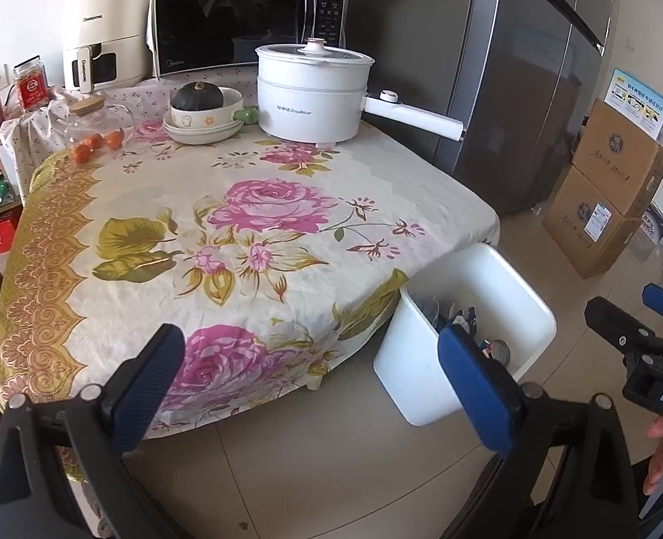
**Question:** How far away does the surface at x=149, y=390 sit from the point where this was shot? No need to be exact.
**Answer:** 3 inches

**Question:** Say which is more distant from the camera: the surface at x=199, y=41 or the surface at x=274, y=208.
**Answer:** The surface at x=199, y=41

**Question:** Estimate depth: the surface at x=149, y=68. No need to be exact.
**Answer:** 22 inches

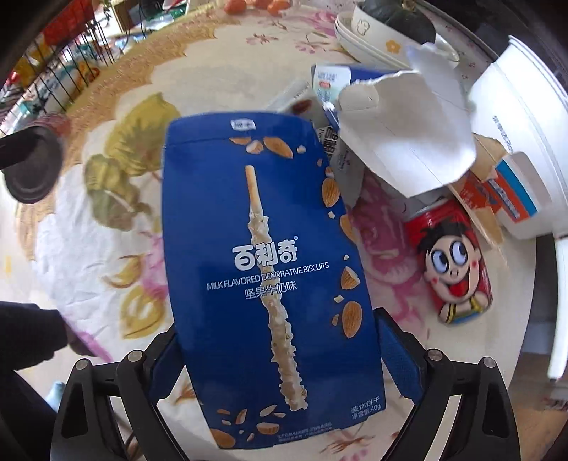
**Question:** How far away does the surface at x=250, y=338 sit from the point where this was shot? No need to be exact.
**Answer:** 3 inches

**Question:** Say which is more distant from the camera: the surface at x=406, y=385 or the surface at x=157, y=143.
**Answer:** The surface at x=157, y=143

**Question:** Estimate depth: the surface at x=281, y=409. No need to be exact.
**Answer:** 3 inches

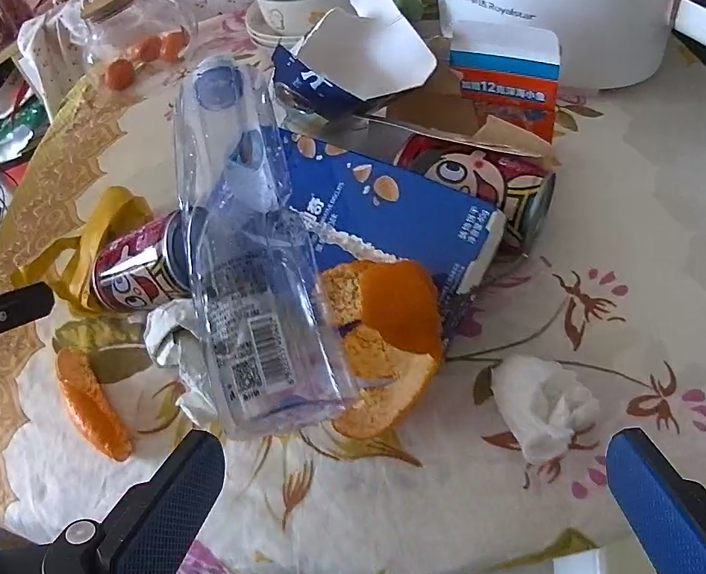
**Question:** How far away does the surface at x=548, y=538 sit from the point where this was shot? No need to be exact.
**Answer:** 7 inches

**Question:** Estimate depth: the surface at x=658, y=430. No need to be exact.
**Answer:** 7 inches

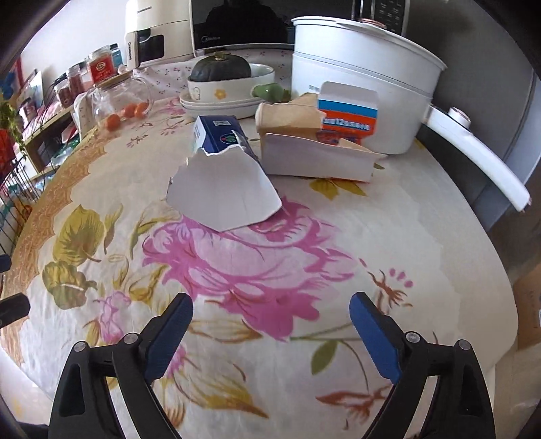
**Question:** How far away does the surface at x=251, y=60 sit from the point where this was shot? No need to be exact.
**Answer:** 13 inches

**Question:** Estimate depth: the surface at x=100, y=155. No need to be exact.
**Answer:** 10 inches

